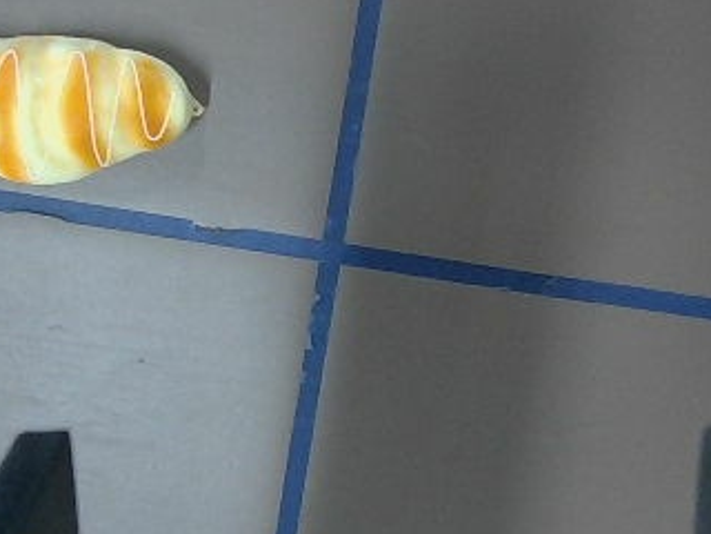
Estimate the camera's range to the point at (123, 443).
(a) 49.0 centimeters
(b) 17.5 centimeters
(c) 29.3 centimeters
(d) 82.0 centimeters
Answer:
a
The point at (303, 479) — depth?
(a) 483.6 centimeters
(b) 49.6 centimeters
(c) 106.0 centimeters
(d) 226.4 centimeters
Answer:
b
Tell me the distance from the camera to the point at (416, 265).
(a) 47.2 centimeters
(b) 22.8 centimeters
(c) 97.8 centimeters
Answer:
a
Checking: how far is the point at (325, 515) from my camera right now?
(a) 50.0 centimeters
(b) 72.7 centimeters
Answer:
a
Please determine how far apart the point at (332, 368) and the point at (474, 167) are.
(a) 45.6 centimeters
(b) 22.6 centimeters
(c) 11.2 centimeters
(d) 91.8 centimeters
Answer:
c
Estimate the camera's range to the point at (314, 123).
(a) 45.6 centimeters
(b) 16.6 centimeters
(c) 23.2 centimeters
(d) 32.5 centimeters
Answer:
a
